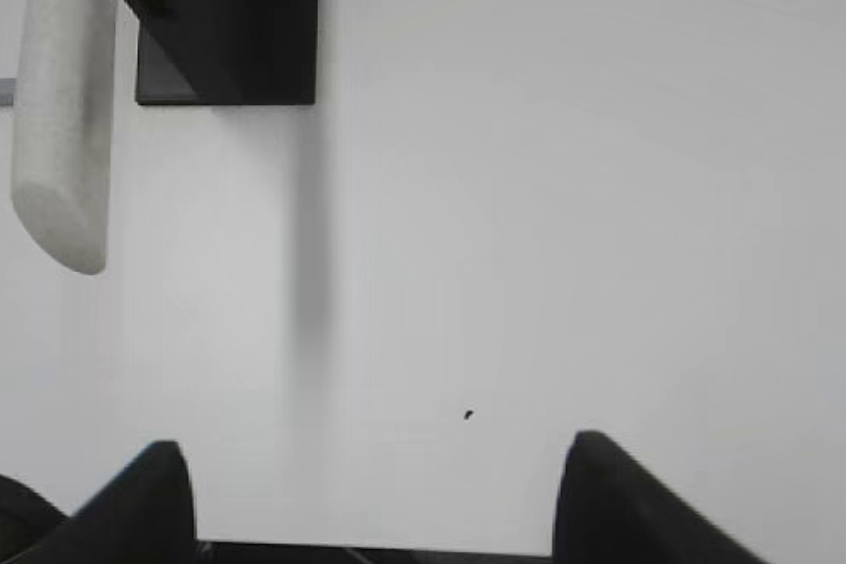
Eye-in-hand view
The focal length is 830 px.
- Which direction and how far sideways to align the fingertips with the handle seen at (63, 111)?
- left 0.075 meters
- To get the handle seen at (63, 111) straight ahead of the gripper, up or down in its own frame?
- up
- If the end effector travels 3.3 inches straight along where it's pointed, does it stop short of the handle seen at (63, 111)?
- yes
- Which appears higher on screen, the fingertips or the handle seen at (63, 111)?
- the handle seen at (63, 111)
